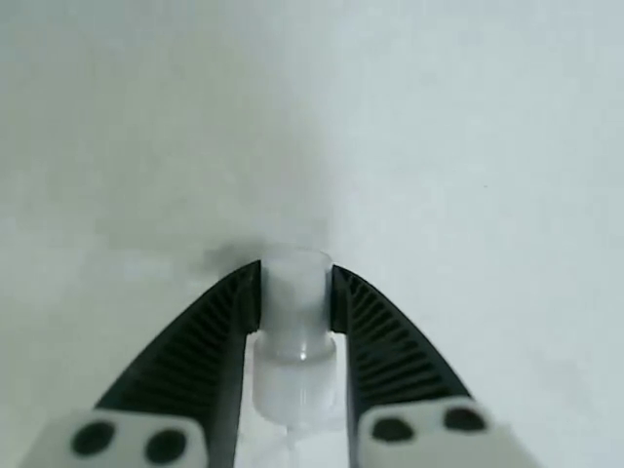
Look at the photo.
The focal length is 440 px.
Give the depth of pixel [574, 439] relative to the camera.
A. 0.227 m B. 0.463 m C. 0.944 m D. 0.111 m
A. 0.227 m
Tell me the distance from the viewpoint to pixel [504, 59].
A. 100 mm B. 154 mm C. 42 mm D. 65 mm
B. 154 mm
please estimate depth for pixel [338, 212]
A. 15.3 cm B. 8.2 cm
A. 15.3 cm
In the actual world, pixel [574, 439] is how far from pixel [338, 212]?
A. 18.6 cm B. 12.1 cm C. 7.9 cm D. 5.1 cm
A. 18.6 cm
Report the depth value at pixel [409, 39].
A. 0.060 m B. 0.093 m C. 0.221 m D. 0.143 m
D. 0.143 m
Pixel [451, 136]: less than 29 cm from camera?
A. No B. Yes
B. Yes
